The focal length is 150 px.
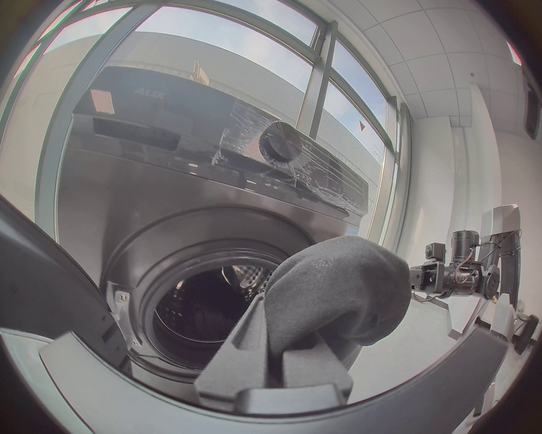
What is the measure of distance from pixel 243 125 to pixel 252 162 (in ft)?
0.167

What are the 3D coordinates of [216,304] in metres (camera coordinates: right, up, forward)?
(-0.162, -0.261, 0.380)

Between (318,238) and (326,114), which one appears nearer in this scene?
(318,238)

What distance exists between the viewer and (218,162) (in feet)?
0.534

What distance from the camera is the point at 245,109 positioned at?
6.69 inches

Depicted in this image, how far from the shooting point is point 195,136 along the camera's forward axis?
14.0 cm

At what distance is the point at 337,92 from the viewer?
1057mm

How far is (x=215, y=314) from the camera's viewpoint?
1.165 ft

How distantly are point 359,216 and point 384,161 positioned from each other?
6.642ft

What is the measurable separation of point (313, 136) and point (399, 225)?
177.0 cm

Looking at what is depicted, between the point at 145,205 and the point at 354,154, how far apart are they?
5.280 feet

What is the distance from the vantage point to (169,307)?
0.940 ft

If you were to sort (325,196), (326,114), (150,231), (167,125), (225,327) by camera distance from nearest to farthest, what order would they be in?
1. (167,125)
2. (150,231)
3. (325,196)
4. (225,327)
5. (326,114)

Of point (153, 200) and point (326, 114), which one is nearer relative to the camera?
point (153, 200)

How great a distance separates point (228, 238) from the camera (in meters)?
0.200

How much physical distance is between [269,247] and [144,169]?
20.4 cm

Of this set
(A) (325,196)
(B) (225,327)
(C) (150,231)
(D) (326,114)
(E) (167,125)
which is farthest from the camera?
(D) (326,114)

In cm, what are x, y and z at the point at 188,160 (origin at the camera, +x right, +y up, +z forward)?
(-9.4, 6.5, 14.9)

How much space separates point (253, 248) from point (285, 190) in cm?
10.0

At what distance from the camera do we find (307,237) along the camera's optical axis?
10.34 inches

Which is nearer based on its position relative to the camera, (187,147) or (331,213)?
(187,147)

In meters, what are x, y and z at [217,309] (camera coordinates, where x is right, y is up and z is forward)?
(-0.154, -0.272, 0.370)

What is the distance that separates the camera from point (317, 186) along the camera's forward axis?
236mm
